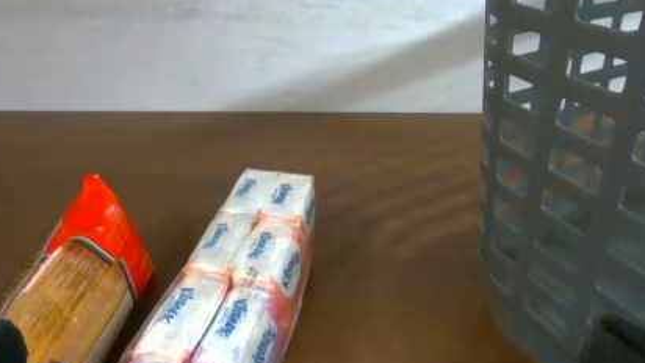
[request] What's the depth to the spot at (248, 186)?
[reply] Estimated at 34.3 cm.
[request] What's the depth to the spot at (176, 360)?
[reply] Estimated at 23.0 cm.
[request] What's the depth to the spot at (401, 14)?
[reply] Estimated at 57.3 cm.
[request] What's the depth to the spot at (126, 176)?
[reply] Estimated at 50.8 cm.
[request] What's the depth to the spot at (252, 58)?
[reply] Estimated at 60.6 cm.
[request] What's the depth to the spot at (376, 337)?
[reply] Estimated at 32.8 cm.
